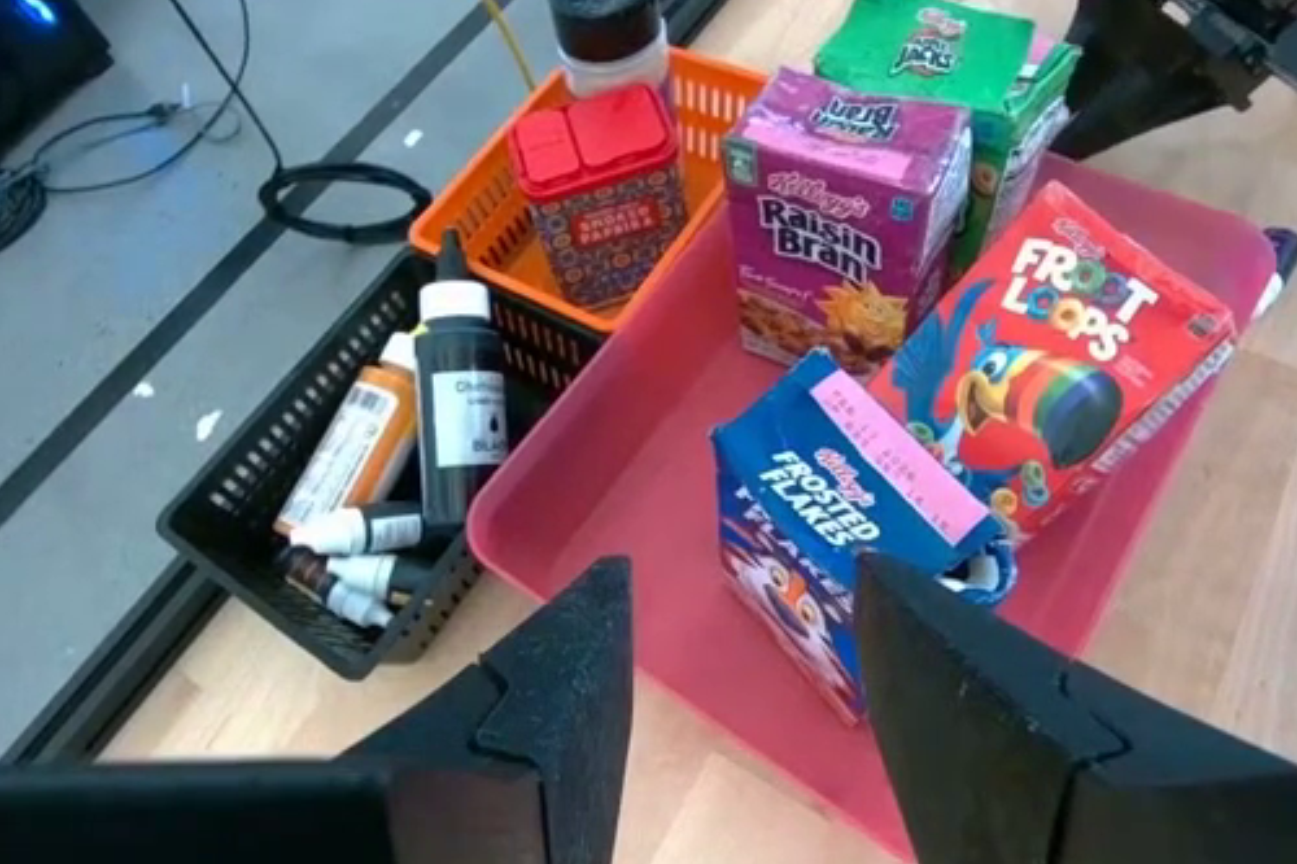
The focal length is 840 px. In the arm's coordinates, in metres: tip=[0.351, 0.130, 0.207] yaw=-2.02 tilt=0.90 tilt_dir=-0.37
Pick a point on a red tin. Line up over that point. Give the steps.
Red tin: pixel (600, 193)
Spot straight below the gripper: (755, 812)
Gap right in the image ≈ -0.049 m
Gap up in the image ≈ 0.219 m
Image right, in the arm's axes = (cos(yaw), sin(yaw)) = (cos(-2.02), sin(-2.02)) = (-0.434, -0.901)
Image up, in the arm's axes = (-sin(yaw), cos(yaw)) = (0.901, -0.434)
Move = gap right × image right + gap up × image up = -0.049 × (-0.434, -0.901) + 0.219 × (0.901, -0.434) = (0.219, -0.051) m
Goal = tip + move = (0.351, 0.130) + (0.219, -0.051) = (0.570, 0.079) m
Length of the move = √(0.219² + (-0.051)²) = 0.225 m
Lined up already (within 0.02 m)? 0.225 ≥ 0.02, so no
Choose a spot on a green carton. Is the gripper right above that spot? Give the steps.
Green carton: pixel (935, 37)
Spot straight below the gripper: (755, 812)
Gap right in the image ≈ 0.074 m
Gap up in the image ≈ 0.221 m
Image right, in the arm's axes = (cos(yaw), sin(yaw)) = (cos(-2.02), sin(-2.02)) = (-0.434, -0.901)
Image up, in the arm's axes = (-sin(yaw), cos(yaw)) = (0.901, -0.434)
Move = gap right × image right + gap up × image up = 0.074 × (-0.434, -0.901) + 0.221 × (0.901, -0.434) = (0.167, -0.163) m
Goal = tip + move = (0.351, 0.130) + (0.167, -0.163) = (0.518, -0.033) m
Length of the move = √(0.167² + (-0.163)²) = 0.233 m
Lined up (within 0.02 m)? 0.233 ≥ 0.02, so no
